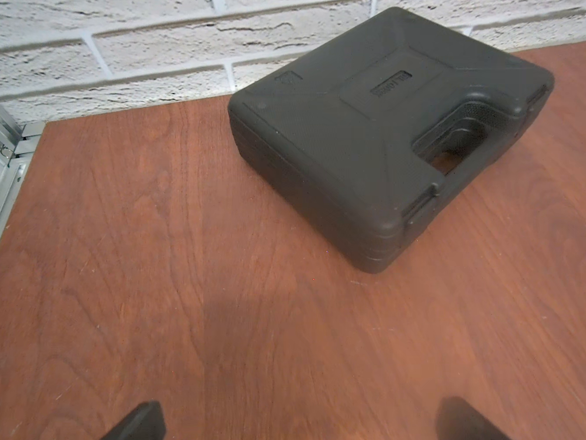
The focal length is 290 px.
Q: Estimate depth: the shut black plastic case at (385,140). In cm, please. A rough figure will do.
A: 22
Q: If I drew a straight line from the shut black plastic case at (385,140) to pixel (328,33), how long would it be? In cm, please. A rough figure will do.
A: 25
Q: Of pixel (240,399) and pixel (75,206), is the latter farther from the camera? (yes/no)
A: yes
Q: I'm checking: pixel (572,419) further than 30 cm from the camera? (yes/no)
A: no
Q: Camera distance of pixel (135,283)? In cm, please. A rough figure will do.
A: 25
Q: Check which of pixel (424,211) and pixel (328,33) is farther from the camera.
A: pixel (328,33)
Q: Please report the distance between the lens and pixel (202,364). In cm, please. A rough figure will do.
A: 21
